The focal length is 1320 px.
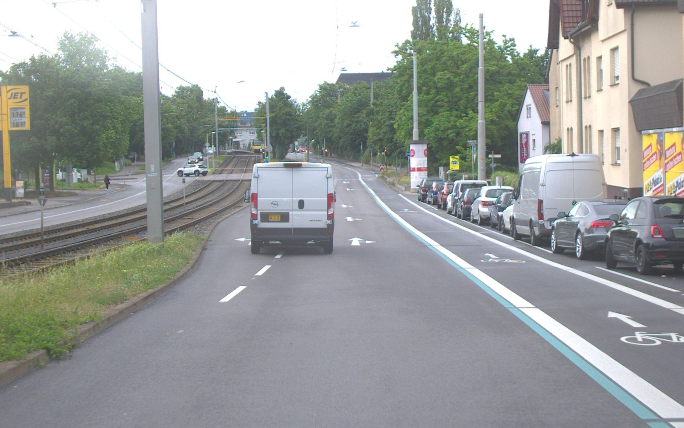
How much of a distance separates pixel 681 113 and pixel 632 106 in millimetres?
7374

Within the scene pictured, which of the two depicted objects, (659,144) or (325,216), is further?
(659,144)

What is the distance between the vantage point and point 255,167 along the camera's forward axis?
30.9 m

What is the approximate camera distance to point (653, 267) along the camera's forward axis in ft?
81.2

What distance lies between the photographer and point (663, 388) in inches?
410

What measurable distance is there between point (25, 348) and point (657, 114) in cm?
3912

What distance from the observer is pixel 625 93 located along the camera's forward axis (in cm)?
5324

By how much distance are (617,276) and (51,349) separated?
49.0ft

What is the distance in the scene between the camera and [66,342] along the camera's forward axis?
12.1 metres

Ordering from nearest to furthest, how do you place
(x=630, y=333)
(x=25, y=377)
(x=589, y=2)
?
(x=25, y=377), (x=630, y=333), (x=589, y=2)

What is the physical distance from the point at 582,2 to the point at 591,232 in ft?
114

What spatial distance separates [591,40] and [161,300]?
155ft

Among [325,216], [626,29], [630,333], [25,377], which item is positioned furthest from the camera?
[626,29]

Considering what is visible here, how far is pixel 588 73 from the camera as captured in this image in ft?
206

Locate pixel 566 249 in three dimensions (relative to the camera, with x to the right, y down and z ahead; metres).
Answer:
(5.66, 0.90, 33.31)

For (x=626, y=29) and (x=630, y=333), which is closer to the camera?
(x=630, y=333)

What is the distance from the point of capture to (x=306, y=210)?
31.0 meters

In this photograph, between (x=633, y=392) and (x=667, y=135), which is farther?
(x=667, y=135)

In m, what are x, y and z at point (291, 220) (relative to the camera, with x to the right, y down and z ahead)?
(-1.19, 0.16, 30.86)

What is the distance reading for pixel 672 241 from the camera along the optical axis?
24.5 meters

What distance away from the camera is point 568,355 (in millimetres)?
12427

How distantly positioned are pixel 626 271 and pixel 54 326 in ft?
50.0

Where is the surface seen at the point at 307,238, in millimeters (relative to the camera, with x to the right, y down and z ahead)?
(-801, 563, 30943)
